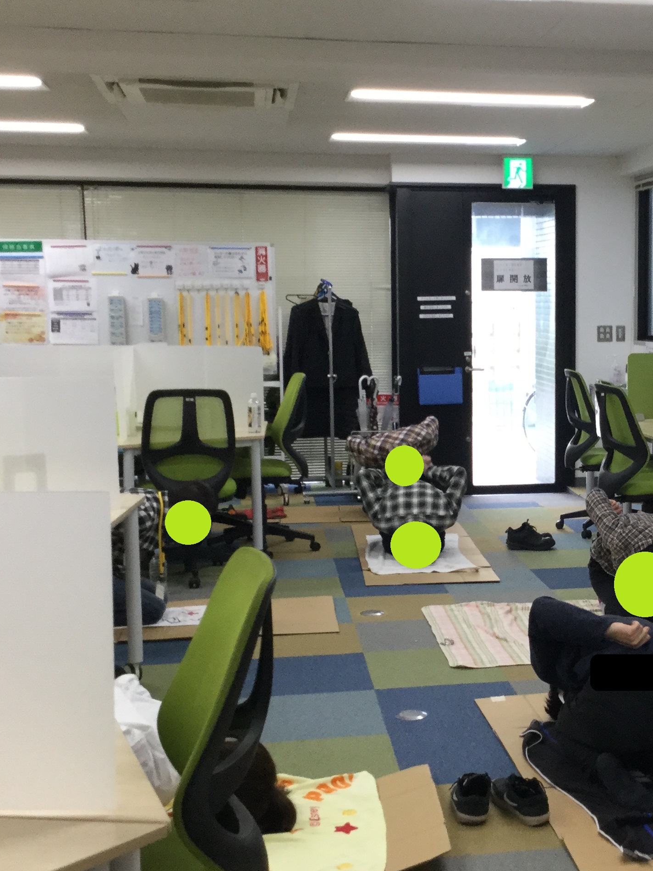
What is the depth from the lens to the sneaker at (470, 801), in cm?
379.4
